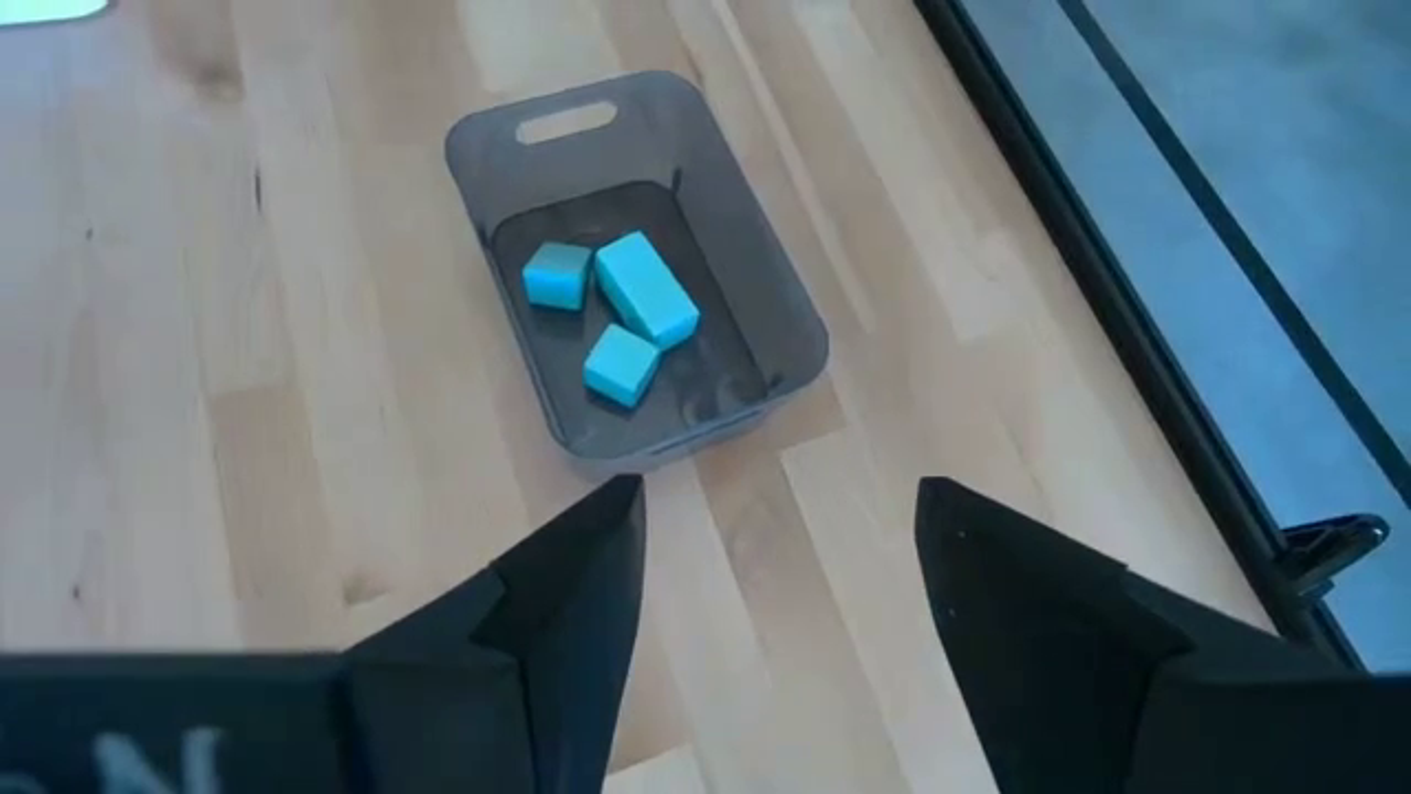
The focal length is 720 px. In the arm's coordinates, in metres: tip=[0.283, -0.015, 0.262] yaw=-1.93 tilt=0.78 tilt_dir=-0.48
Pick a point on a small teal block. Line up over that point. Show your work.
Small teal block: at (620, 367)
Where the gripper would land: (659, 645)
Gap right in the image ≈ -0.027 m
Gap up in the image ≈ 0.137 m
Image right, in the arm's axes = (cos(yaw), sin(yaw)) = (cos(-1.93), sin(-1.93)) = (-0.352, -0.936)
Image up, in the arm's axes = (-sin(yaw), cos(yaw)) = (0.936, -0.352)
Move = gap right × image right + gap up × image up = -0.027 × (-0.352, -0.936) + 0.137 × (0.936, -0.352) = (0.138, -0.023) m
Goal = tip + move = (0.283, -0.015) + (0.138, -0.023) = (0.421, -0.038) m
Length of the move = √(0.138² + (-0.023)²) = 0.140 m
Lined up already (within 0.02 m)? 0.140 ≥ 0.02, so no
